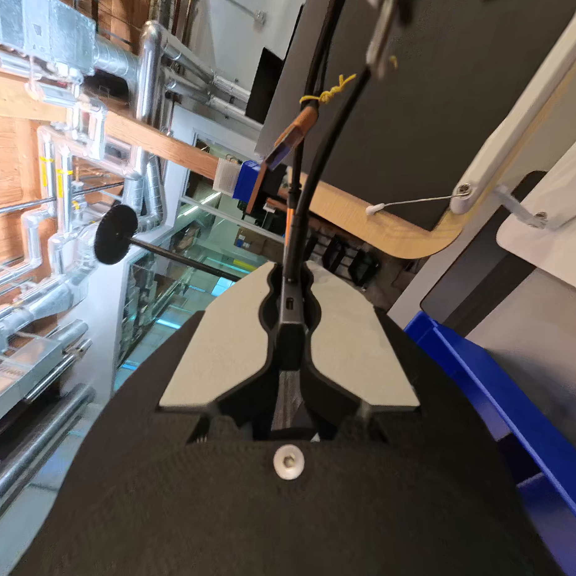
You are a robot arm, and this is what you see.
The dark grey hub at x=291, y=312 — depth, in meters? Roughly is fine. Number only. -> 0.1
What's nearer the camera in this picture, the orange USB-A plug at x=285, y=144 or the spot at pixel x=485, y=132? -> orange USB-A plug at x=285, y=144
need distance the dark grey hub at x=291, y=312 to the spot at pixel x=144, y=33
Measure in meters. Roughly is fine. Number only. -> 3.2
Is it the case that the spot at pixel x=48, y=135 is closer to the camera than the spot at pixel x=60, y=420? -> yes
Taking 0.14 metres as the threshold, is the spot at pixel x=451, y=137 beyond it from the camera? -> yes
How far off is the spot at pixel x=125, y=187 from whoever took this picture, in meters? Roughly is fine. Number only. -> 3.1
